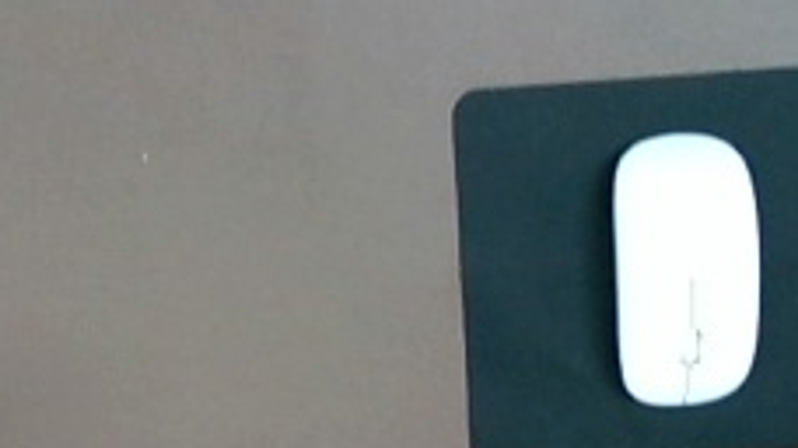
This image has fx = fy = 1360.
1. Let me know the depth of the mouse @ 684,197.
Roughly 56.2 cm from the viewpoint.
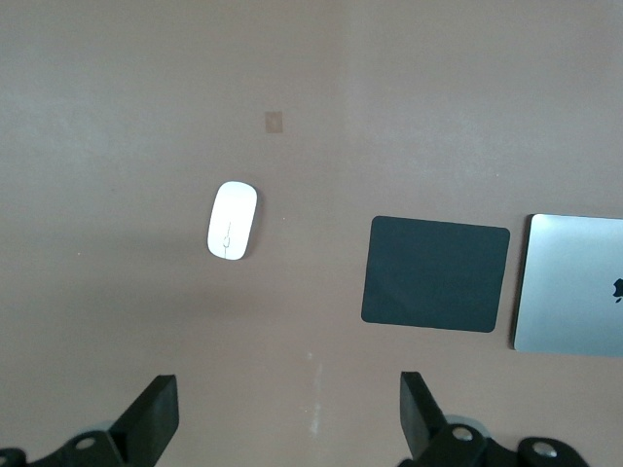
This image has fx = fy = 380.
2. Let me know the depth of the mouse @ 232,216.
Roughly 53.3 cm from the viewpoint.
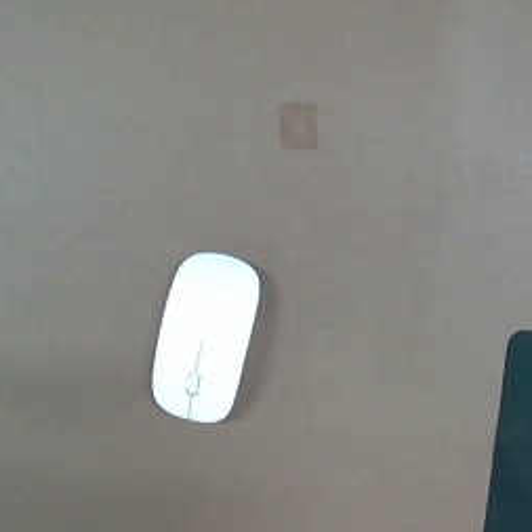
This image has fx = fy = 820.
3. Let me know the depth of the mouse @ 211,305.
Roughly 53.2 cm from the viewpoint.
